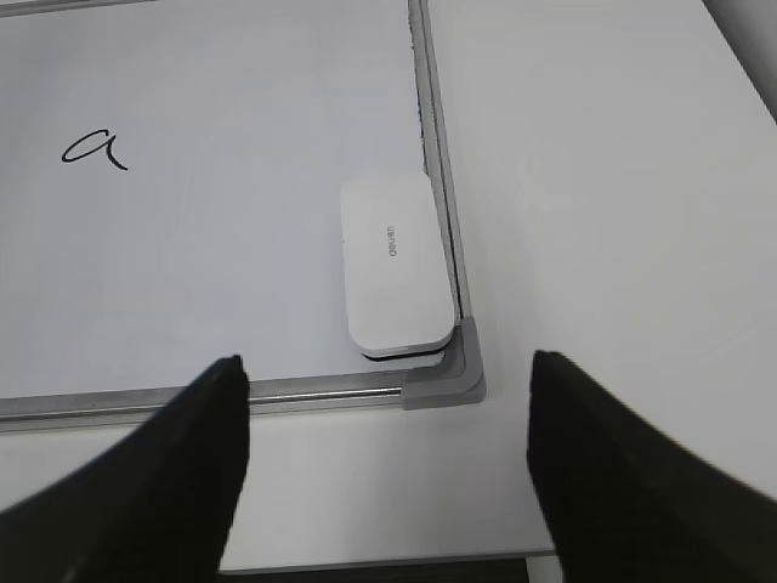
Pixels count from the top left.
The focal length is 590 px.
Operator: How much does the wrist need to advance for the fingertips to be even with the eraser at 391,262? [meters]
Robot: Looks like 0.220 meters.
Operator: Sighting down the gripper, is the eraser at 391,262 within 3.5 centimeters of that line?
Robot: No.
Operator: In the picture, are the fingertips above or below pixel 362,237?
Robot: In the picture, the fingertips are below pixel 362,237.
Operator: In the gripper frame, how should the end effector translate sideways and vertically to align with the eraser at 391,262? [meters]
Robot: It's 0.007 meters right and 0.068 meters down in the gripper's frame.
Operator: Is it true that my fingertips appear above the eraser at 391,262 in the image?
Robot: No.
